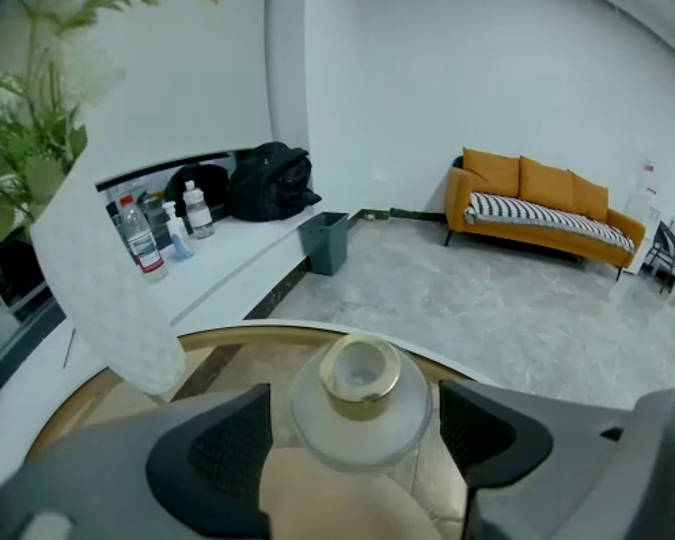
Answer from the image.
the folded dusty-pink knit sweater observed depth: Not in the image.
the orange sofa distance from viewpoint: 1.05 m.
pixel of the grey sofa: Not found.
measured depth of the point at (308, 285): 1.11 m.
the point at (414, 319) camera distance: 0.82 m.
